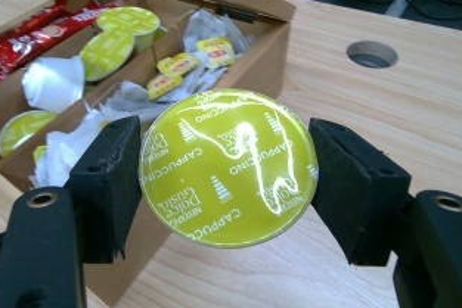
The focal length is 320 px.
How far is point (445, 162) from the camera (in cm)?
24.2
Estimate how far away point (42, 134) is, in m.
0.196
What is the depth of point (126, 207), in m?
0.080
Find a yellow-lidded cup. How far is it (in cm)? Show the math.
Location: (229, 159)
Edges: (139, 168), (318, 168)
Apparent size = 318 - 139 = 179 px
Actual size: about 4.6 cm
Distance = focal length * actual size / apparent size = 320 * 4.6 / 179 = 8.2 cm
